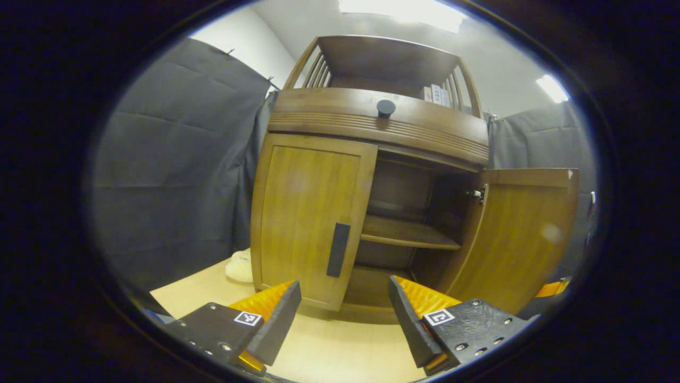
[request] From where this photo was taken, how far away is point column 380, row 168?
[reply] 64.9 cm.
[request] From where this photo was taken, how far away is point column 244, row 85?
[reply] 83.0 cm.
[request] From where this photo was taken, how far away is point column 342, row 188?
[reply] 35.6 cm.
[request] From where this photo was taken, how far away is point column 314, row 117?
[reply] 34.3 cm.
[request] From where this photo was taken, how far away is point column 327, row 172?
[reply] 35.6 cm.
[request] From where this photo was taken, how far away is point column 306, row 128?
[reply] 34.7 cm.
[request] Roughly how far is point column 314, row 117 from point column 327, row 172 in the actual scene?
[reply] 14.6 cm.
